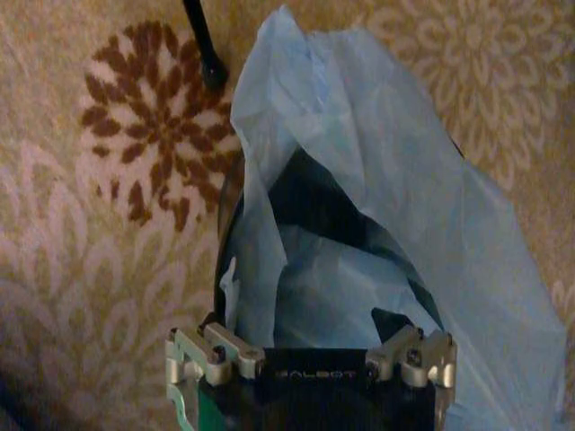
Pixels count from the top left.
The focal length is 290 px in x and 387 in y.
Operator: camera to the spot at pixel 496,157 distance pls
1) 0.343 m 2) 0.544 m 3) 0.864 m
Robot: 2
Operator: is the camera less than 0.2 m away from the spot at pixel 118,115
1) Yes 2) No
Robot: 2
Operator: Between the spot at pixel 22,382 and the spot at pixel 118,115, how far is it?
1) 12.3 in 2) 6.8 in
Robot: 1
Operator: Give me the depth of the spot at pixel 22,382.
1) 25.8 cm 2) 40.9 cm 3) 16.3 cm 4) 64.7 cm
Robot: 2
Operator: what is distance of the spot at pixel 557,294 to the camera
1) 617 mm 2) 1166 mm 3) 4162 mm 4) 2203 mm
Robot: 1
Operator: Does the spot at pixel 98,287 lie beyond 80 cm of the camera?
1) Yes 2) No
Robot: 2
